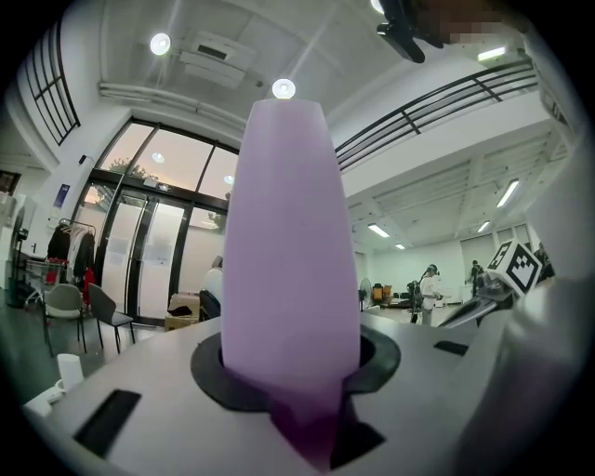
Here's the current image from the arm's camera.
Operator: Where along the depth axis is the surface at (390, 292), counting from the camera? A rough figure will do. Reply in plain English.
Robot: Measured from the camera, the surface at (390, 292) is 521 centimetres away.
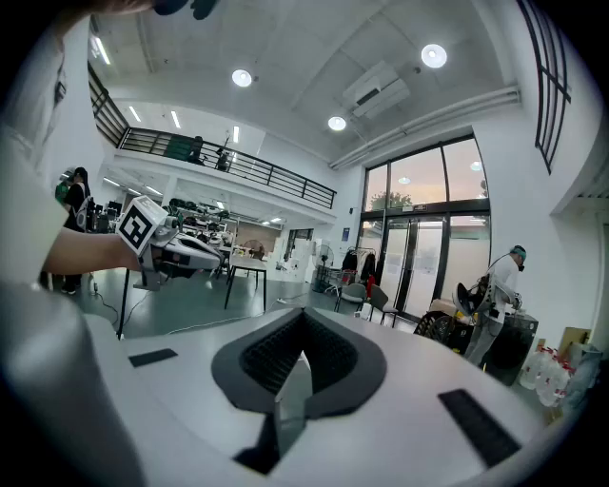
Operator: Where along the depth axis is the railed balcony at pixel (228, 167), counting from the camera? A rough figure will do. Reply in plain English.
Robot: Measured from the camera, the railed balcony at pixel (228, 167) is 392 centimetres away.
